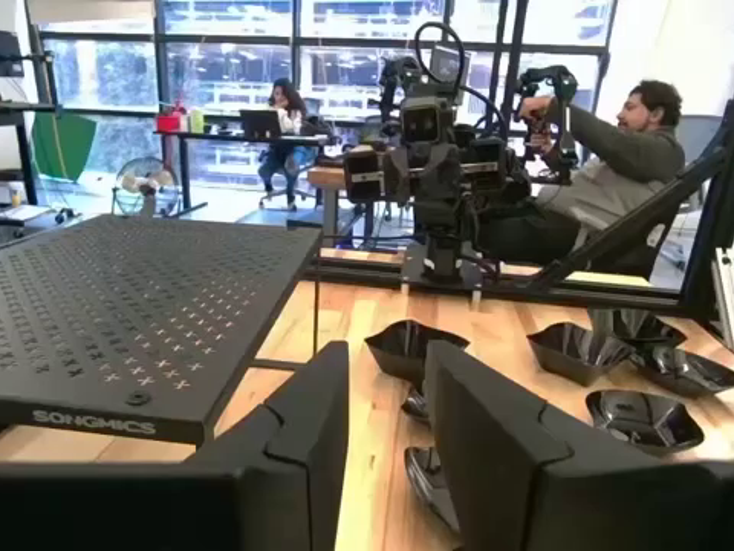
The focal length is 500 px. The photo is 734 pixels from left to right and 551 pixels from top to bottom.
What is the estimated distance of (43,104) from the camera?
357.9cm

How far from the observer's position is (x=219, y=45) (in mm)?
3960

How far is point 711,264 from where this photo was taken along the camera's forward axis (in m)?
0.70

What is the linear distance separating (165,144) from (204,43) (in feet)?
2.86

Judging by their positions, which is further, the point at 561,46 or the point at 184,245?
the point at 561,46

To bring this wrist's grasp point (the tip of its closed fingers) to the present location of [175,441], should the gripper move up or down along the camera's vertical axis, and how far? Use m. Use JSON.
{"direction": "down", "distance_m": 0.043}

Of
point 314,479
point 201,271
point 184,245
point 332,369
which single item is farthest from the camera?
point 184,245

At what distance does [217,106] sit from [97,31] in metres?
1.13

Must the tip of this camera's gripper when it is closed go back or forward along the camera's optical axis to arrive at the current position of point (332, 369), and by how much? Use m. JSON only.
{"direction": "back", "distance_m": 0.021}

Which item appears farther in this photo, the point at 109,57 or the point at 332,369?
the point at 109,57

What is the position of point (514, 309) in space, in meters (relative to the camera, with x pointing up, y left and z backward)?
(-0.050, -0.212, -0.725)

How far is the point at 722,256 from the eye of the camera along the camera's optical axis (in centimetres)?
69.0

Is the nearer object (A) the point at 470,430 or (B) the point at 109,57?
(A) the point at 470,430

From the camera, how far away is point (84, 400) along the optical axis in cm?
19.1

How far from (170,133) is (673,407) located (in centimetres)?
407.4

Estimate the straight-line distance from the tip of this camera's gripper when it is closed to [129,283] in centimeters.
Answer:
26.4

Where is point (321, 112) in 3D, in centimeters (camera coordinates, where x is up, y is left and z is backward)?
(133.1, 37.2, -405.2)

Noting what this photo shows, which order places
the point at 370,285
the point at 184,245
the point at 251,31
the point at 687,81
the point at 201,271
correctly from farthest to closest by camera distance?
the point at 251,31
the point at 687,81
the point at 370,285
the point at 184,245
the point at 201,271

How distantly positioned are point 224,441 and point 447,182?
21.31 inches

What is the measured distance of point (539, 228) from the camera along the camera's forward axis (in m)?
2.25

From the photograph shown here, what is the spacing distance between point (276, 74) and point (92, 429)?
4217 millimetres

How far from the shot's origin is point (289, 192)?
12.209 ft

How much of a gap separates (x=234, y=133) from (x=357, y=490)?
3790 mm

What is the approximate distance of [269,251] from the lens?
405 millimetres

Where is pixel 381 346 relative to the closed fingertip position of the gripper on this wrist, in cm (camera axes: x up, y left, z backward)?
(-5.6, -1.0, -42.5)

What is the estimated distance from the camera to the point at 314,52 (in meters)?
3.94

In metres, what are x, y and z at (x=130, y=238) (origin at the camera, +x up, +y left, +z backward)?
(0.032, 0.205, -0.421)
